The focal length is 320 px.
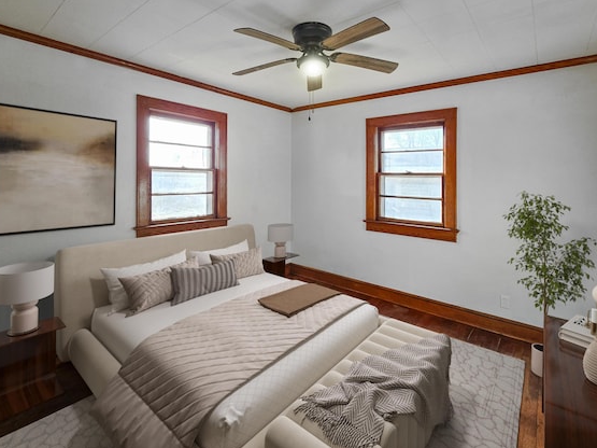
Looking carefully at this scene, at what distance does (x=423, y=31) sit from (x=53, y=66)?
10.2 feet

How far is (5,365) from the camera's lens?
94.0 inches

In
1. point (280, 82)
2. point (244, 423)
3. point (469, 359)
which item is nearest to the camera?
point (244, 423)

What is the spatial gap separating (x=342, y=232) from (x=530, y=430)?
310 cm

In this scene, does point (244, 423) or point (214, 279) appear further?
point (214, 279)

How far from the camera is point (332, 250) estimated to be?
15.9 feet

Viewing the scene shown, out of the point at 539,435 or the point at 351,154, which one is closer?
the point at 539,435

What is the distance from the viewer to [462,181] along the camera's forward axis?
140 inches

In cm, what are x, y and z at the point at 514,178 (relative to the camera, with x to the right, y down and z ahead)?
(222, -47, 320)

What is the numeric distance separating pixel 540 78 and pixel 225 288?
12.1ft

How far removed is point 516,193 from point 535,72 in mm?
1161

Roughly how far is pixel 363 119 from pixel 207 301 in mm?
3087

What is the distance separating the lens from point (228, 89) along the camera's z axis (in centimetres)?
419

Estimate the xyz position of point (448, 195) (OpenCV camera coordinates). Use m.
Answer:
(1.74, -0.33, 3.66)

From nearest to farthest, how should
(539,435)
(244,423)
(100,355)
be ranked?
1. (244,423)
2. (539,435)
3. (100,355)

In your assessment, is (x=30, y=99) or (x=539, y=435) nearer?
(x=539, y=435)

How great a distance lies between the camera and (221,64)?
10.8 feet

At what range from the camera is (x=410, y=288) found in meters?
4.04

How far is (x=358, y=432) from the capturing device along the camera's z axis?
50.6 inches

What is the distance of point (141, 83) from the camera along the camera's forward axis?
3465 mm

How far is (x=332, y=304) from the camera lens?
9.02 ft

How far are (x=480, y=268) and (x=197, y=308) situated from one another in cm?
297

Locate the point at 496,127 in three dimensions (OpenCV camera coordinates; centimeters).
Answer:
(208, -101, 329)
